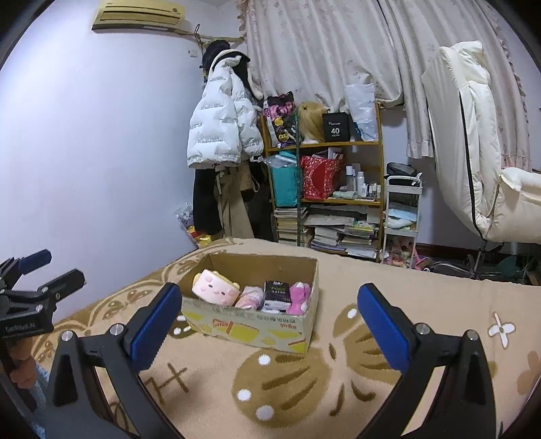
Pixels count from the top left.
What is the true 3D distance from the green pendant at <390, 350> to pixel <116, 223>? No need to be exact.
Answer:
No green pendant in view, so I can't say.
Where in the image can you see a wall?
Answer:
<152, 118>
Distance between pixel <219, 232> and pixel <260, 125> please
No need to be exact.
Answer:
About 74 cm.
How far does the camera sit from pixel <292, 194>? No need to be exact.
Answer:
About 120 cm.
